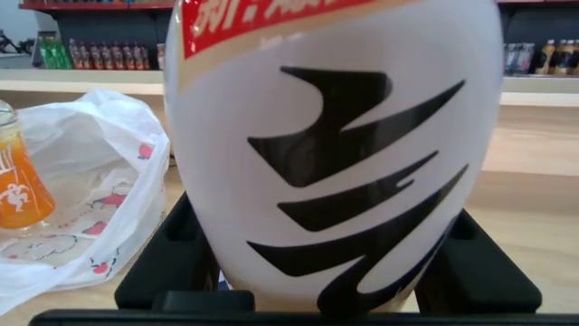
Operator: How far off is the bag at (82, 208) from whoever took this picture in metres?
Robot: Approx. 0.479m
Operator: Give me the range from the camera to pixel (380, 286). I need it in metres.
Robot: Approx. 0.070m
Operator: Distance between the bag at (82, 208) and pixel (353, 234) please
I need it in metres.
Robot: Approx. 0.545m
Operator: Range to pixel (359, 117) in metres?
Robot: Approx. 0.050m
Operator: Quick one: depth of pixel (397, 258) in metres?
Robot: Approx. 0.066m
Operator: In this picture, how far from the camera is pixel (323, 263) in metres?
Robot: Approx. 0.064m
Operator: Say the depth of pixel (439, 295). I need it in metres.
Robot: Approx. 0.075m
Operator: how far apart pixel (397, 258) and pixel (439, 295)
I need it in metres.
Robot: Approx. 0.021m
